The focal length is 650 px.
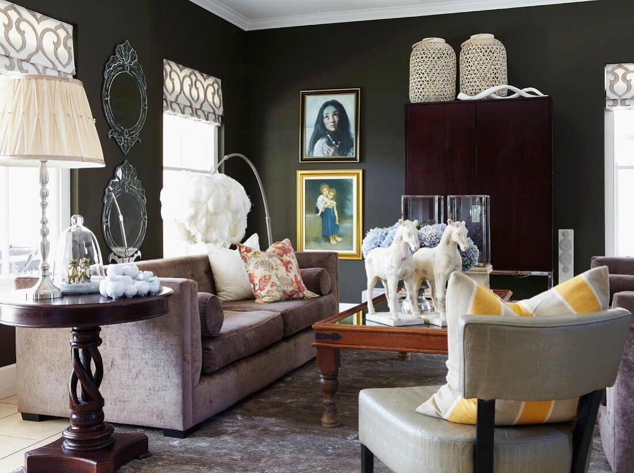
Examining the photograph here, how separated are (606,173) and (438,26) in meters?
2.09

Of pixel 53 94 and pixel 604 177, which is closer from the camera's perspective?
pixel 53 94

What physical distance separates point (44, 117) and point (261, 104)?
442cm

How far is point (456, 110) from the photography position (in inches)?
226

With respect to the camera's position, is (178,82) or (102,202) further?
(178,82)

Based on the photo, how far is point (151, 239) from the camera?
5250 mm

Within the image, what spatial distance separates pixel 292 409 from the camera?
3555mm

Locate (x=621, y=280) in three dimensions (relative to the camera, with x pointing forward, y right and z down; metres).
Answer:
(3.07, 1.44, 0.21)

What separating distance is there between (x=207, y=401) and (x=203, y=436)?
7.2 inches

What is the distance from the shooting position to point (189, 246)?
5742 millimetres

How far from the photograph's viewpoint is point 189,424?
3111mm

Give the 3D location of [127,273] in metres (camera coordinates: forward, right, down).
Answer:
(2.77, -0.81, 0.16)

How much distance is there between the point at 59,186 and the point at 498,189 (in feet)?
11.6

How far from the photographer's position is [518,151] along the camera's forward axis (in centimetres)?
558

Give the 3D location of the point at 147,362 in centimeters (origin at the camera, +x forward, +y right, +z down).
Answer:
(312, -81, 60)

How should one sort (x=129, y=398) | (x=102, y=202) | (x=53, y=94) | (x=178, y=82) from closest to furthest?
1. (x=53, y=94)
2. (x=129, y=398)
3. (x=102, y=202)
4. (x=178, y=82)

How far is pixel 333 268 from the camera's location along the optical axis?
525 centimetres

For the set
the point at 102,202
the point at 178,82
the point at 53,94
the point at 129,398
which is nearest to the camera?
the point at 53,94

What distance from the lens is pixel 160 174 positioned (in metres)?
5.34

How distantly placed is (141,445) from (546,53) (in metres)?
4.97

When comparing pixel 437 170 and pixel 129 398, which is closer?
pixel 129 398

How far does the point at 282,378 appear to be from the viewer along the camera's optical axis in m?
4.23

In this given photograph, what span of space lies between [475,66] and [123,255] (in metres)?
3.44
